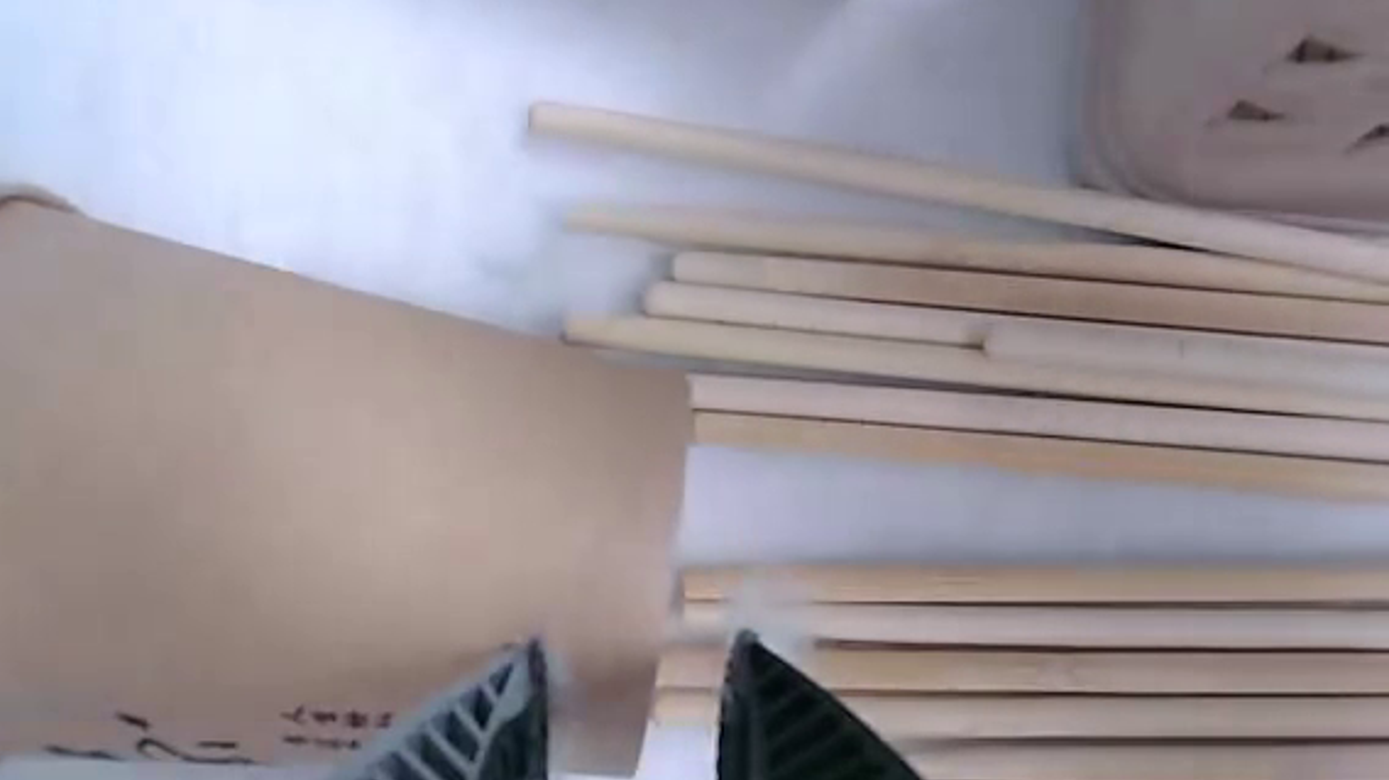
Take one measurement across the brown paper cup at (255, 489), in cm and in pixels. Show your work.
Real size ≈ 6.4 cm
Endpoints: (251, 760), (259, 268)
Size in the image = sqrt((259 - 251)^2 + (760 - 268)^2) = 492 px
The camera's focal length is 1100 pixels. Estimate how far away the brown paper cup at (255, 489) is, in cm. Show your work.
Depth = focal length * real size / size in the image = 1100 * 6.4 / 492 = 14.3 cm
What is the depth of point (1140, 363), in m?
0.164
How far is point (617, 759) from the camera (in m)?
0.146
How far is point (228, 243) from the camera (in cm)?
18.2
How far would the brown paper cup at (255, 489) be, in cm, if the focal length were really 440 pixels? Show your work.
Depth = focal length * real size / size in the image = 440 * 6.4 / 492 = 5.7 cm
